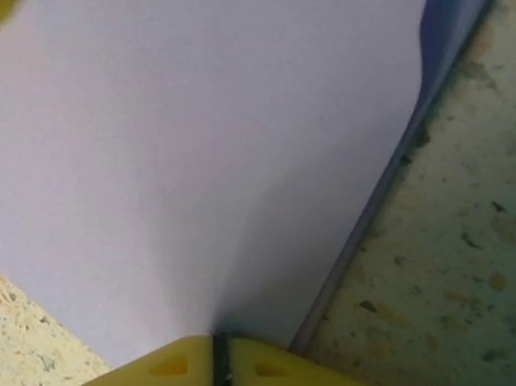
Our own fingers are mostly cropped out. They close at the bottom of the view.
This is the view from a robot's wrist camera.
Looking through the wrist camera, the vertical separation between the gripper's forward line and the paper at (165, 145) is 3.4 cm up.
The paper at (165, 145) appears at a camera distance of 8.7 cm.
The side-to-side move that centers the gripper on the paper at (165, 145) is 0.9 cm left.
